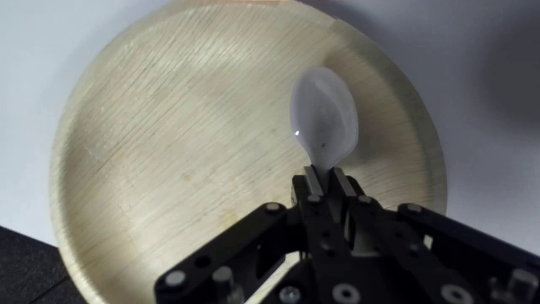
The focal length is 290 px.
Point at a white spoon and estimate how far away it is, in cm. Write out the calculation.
Pixel: (324, 114)
Opposite edges: (297, 140), (355, 108)
Apparent span = sqrt((355 - 297)^2 + (140 - 108)^2) = 66 px
Actual span: about 3.8 cm
Distance from the camera = focal length * actual span / apparent span = 290 * 3.8 / 66 = 16.7 cm
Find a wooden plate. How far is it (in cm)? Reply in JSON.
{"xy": [169, 139], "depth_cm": 20.5}
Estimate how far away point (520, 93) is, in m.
0.184
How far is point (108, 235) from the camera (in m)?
0.212
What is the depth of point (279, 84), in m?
0.193
